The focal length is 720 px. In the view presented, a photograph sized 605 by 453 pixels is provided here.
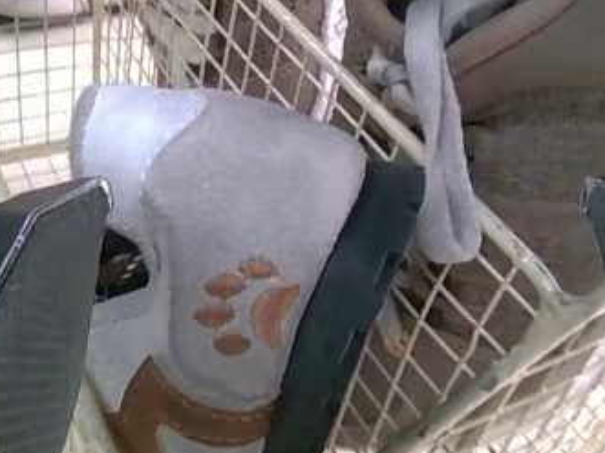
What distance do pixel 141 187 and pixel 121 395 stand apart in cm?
4.3

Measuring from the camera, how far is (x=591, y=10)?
10.6 centimetres

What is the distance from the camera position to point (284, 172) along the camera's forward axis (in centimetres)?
12.3

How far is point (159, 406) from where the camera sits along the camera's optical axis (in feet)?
0.443

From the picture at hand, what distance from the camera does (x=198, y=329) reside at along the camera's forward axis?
0.126 meters

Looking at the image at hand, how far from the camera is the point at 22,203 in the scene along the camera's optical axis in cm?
8.5

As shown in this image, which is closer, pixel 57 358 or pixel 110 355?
pixel 57 358

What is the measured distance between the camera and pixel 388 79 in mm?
135

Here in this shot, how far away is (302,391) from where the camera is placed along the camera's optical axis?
0.128 meters

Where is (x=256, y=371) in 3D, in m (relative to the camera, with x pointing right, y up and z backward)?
(-0.008, -0.025, -0.128)

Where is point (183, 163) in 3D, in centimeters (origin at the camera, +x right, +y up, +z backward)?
(-2.1, 1.1, -12.1)

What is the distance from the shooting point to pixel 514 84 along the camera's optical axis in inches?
4.79

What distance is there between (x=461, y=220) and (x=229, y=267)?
0.043 meters

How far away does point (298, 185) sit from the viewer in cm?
12.3

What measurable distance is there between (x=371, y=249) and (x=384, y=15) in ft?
0.147

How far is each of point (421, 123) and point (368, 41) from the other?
0.021 meters

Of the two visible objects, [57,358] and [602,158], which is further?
[602,158]

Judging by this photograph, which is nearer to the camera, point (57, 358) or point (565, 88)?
point (57, 358)

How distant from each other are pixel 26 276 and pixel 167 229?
0.159 ft

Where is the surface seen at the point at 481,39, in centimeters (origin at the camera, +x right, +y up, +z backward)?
(3.0, 3.2, -11.9)

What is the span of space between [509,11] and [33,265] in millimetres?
85
